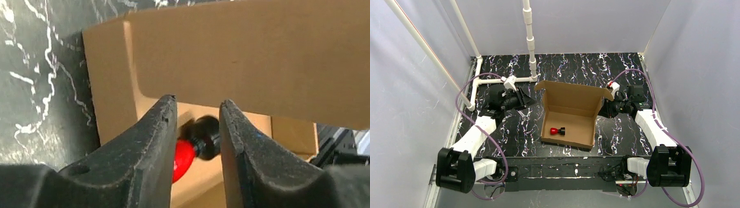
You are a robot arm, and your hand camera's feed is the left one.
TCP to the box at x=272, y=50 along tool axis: 3.8 cm
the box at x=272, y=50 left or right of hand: right
